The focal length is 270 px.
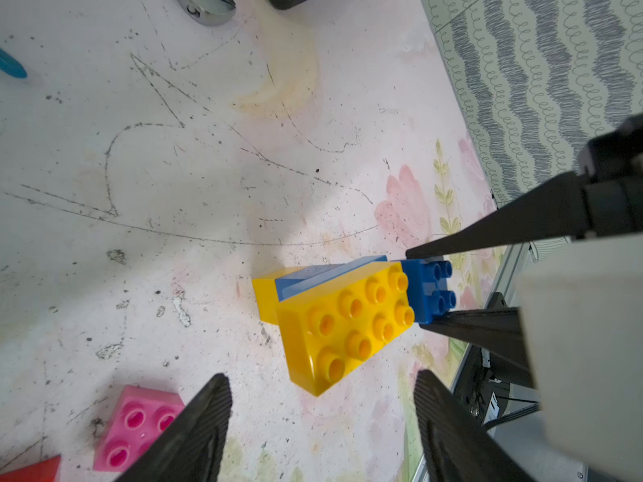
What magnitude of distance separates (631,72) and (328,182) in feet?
1.587

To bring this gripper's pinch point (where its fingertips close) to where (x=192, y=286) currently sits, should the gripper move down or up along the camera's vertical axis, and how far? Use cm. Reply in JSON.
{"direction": "up", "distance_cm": 1.9}

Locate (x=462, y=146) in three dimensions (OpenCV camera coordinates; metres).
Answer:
(0.240, -0.152, 0.456)

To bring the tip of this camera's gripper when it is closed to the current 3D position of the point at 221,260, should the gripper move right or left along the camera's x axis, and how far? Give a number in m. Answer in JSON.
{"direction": "left", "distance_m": 0.074}

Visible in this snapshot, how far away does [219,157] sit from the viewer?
0.669 feet

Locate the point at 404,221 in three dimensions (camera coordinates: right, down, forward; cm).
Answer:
(10.3, -2.3, 33.6)

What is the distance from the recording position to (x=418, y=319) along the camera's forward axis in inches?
5.70

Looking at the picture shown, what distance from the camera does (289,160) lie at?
9.52 inches

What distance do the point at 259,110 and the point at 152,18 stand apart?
88 mm

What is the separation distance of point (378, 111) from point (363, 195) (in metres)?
0.108

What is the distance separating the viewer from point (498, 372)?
371 mm

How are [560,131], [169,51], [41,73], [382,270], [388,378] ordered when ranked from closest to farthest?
[382,270] < [41,73] < [169,51] < [388,378] < [560,131]

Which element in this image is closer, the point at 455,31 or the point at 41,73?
the point at 41,73

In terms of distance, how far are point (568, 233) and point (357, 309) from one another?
0.082 meters

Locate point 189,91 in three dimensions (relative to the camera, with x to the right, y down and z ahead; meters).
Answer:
(-0.096, -0.102, 0.196)

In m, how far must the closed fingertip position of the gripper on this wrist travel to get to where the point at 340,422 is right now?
0.186

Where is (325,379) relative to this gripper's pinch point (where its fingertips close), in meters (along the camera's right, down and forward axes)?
(0.001, 0.000, 0.006)

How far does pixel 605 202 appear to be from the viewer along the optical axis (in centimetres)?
9.1

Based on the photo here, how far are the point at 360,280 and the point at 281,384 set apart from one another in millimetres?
143

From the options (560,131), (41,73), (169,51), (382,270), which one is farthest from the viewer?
(560,131)

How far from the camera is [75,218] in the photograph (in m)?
0.152

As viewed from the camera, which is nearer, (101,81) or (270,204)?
(101,81)

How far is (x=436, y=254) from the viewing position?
143 mm

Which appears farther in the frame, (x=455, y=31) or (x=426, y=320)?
(x=455, y=31)

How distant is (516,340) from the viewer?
0.114m

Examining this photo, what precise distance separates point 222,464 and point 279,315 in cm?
14.7

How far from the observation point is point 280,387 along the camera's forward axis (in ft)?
0.712
